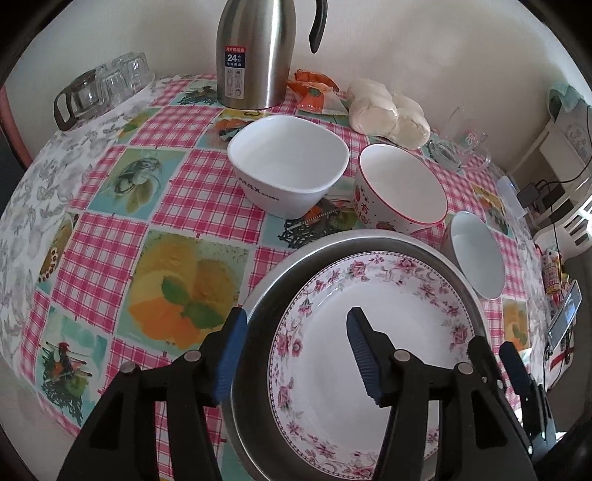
Query: Estimate, in the real 3D scene, the distance from the point at column 275, row 195 to the point at pixel column 400, row 189.
Result: 0.170 m
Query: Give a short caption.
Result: Gripper over a table of dishes
Query: Tell me: the round metal pan at pixel column 333, row 244 or the point at pixel column 400, row 189, which is nearer the camera?
Result: the round metal pan
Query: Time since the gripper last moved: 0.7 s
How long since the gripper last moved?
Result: The gripper last moved 0.7 s ago.
Query: I need the actual distance from the round metal pan at pixel column 333, row 244 to the point at pixel column 289, row 170, not the on-screen one.
Result: 0.142 m
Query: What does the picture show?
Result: Black gripper fingers reach over a table with a checked cloth, holding bowls, glasses, a metal jug and a patterned plate in a round metal pan.
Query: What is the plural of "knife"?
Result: It's "knives"
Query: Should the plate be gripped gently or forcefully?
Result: Gently
Query: how far is the round white bowl at pixel column 477, row 255 from the floral plate at pixel column 400, row 307 in real life
Result: 0.166 m
